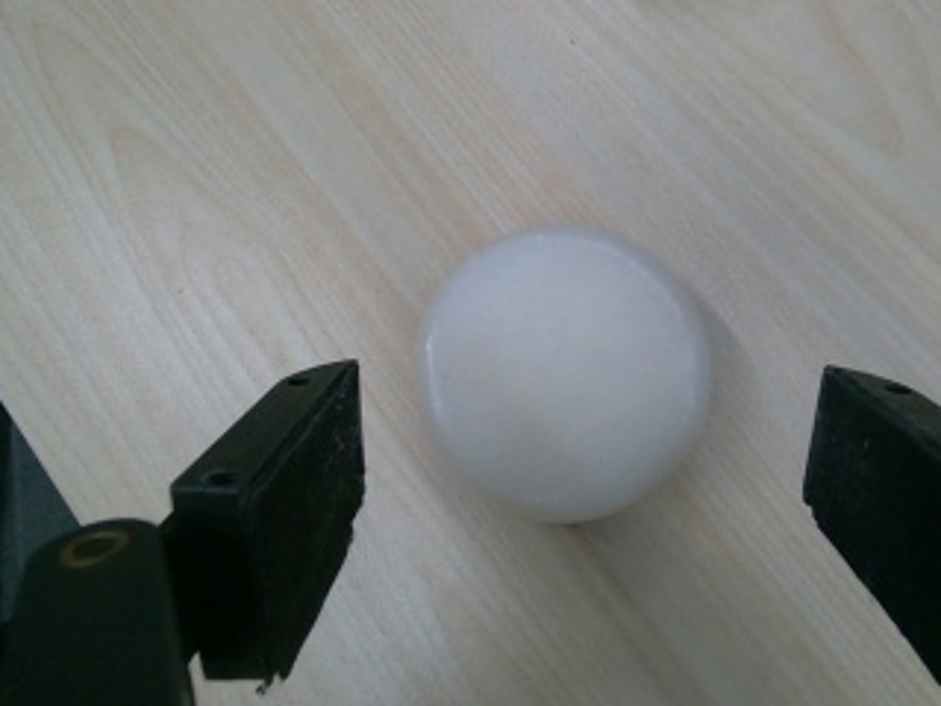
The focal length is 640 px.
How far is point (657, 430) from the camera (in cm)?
13.3
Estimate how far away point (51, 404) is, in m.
0.175
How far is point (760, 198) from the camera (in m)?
0.172
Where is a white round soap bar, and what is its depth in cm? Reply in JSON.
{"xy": [563, 375], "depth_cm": 13.3}
